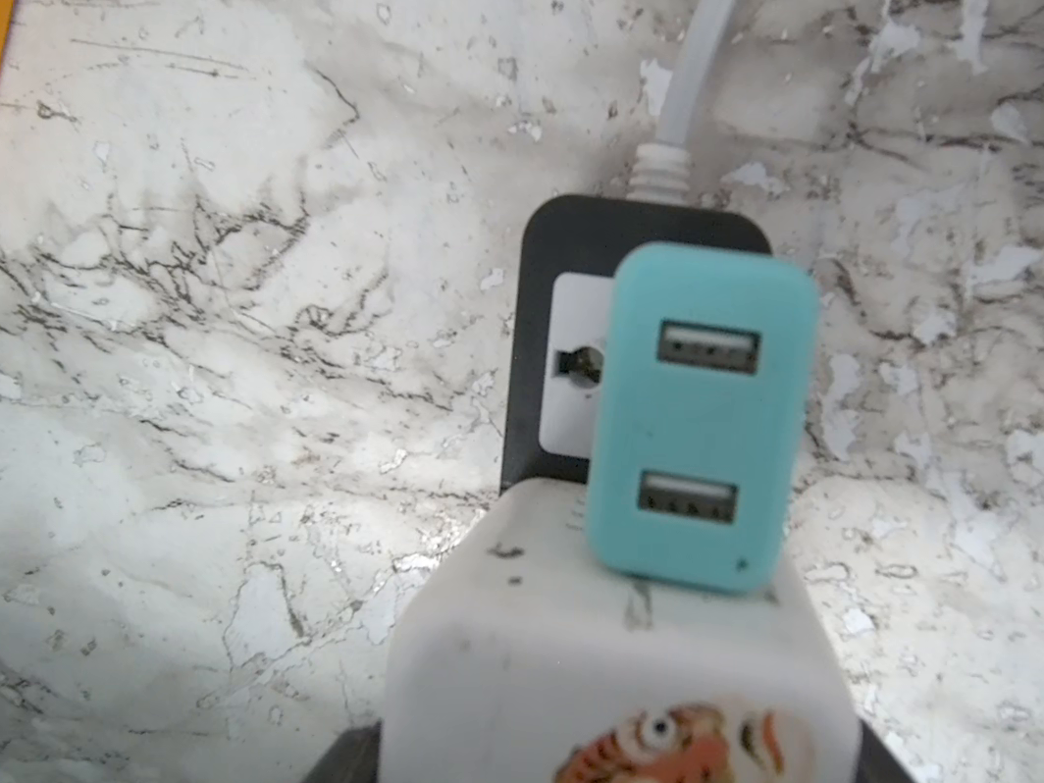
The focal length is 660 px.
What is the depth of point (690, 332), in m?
0.080
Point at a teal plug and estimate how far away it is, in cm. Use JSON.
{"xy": [714, 314], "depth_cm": 7.9}
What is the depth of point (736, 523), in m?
0.082
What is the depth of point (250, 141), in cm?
16.5
